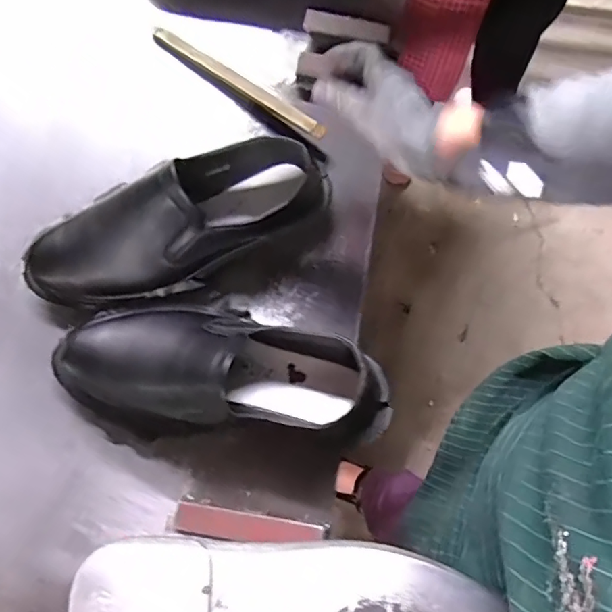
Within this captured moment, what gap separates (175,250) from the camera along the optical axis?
0.490 metres

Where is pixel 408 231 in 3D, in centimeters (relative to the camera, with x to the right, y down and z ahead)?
(26.1, -19.0, 128.1)

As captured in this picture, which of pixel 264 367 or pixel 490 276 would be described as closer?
pixel 264 367

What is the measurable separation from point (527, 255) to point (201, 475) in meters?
1.078

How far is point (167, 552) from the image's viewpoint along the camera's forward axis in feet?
1.056

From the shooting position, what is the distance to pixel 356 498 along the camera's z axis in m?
1.156

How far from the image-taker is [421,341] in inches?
51.72

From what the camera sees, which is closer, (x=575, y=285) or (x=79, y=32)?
(x=79, y=32)

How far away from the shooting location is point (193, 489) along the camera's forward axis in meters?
0.493

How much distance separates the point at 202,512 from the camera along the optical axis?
0.468m

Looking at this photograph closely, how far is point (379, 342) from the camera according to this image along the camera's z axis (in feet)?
4.261

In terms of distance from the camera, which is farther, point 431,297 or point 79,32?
point 431,297

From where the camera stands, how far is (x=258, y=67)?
0.604 metres

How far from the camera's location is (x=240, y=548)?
322 millimetres

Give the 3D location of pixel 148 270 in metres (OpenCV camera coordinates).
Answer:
(-0.154, -0.035, 0.493)

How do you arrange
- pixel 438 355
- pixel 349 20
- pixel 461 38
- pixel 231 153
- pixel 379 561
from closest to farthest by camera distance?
pixel 379 561 < pixel 231 153 < pixel 349 20 < pixel 461 38 < pixel 438 355

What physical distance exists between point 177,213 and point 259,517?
0.952 feet

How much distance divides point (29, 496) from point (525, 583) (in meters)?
0.447

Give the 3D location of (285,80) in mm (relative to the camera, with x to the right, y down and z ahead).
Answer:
(-25, -272, 606)

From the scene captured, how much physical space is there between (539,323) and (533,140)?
1.134 m

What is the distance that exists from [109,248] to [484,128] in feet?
1.130

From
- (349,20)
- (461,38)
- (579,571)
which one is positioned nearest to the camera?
(579,571)

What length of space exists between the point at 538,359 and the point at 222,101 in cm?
47.6
